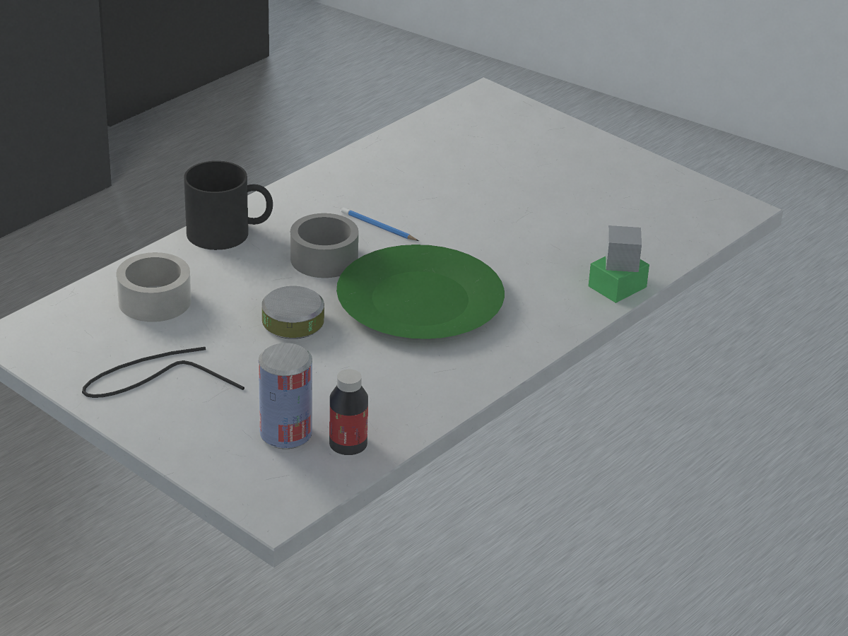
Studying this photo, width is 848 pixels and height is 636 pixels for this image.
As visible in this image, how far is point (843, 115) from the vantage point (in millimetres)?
4791

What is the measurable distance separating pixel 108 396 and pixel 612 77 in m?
2.93

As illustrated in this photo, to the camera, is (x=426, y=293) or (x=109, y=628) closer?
(x=426, y=293)

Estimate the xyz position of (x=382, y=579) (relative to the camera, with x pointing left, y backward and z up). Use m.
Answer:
(0.077, -3.543, -0.490)

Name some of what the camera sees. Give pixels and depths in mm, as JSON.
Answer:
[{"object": "block", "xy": [623, 249], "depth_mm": 2632}, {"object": "bottle", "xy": [348, 414], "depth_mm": 2326}]

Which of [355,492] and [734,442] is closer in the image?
[355,492]

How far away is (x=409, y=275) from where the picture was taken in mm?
2693

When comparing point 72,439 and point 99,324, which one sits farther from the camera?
point 72,439

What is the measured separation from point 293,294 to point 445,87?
2.64 meters

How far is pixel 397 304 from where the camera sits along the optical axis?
8.632 ft

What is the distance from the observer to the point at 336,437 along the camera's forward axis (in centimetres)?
235.3

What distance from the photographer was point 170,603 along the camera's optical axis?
11.393 ft

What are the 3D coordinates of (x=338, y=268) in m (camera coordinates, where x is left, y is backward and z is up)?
(0.122, -2.684, 0.070)

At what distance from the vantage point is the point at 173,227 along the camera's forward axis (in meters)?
4.53

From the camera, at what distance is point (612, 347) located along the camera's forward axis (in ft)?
13.72

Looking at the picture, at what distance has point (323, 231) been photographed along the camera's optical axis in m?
2.74

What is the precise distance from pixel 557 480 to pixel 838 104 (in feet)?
5.00

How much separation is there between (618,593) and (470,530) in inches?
12.66
